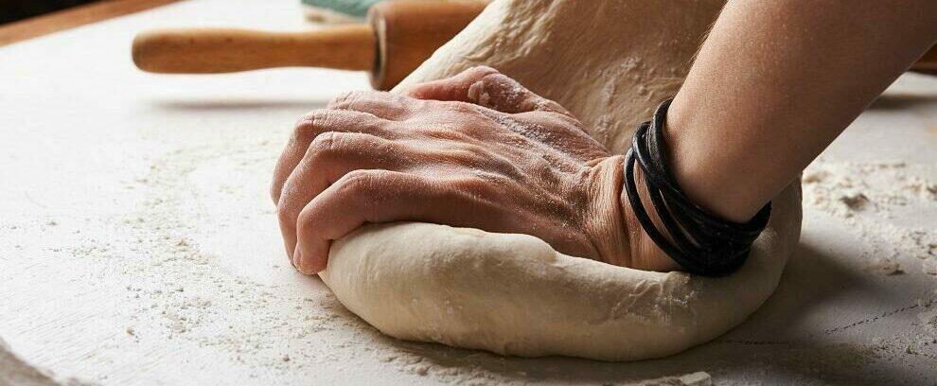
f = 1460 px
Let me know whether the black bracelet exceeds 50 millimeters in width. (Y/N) Y
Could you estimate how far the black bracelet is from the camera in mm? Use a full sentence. The black bracelet is at a depth of 572 millimeters.
